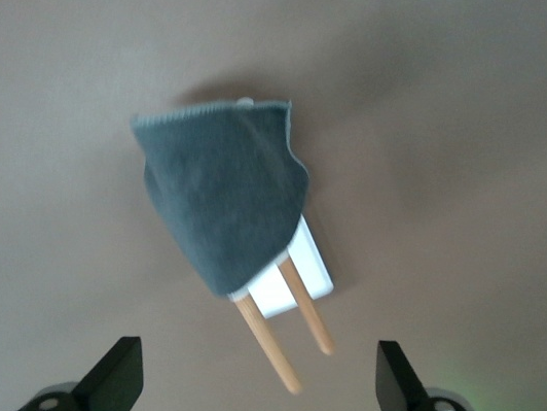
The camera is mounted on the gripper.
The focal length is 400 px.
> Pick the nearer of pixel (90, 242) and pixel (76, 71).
pixel (76, 71)
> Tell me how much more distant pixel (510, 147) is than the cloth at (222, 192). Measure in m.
0.129 m
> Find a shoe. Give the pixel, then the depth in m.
not visible
